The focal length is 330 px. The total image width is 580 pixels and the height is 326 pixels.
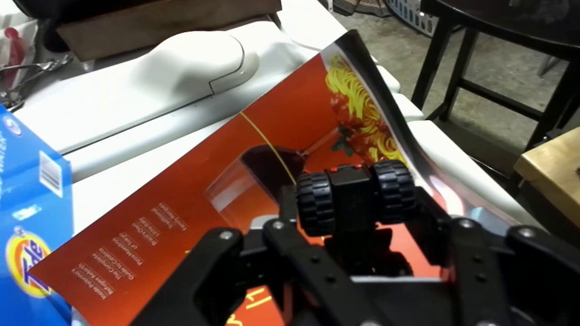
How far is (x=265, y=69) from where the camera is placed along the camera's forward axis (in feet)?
1.331

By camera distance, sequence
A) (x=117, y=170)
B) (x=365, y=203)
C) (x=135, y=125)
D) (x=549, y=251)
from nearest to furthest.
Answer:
(x=549, y=251) → (x=365, y=203) → (x=117, y=170) → (x=135, y=125)

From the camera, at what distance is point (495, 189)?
1.115 ft

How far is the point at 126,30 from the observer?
46.1cm

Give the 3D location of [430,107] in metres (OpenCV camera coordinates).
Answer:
(0.638, -0.268, 1.537)

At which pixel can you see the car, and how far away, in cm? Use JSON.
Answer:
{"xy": [355, 204], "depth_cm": 15.5}

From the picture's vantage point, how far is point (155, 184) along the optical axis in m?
0.227

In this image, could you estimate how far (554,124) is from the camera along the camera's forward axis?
2.956 ft

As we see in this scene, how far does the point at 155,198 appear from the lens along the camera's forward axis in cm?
23.0

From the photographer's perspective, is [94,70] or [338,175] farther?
[94,70]

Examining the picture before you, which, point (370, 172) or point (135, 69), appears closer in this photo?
point (370, 172)

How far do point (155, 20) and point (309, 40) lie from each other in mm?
217

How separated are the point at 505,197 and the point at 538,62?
68.31 inches

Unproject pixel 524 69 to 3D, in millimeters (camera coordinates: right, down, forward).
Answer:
(1139, -472, 1634)

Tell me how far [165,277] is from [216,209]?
63 millimetres

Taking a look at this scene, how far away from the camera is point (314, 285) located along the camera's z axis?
86 mm

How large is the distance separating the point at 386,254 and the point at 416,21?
209.4 centimetres

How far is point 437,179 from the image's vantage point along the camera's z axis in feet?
0.875
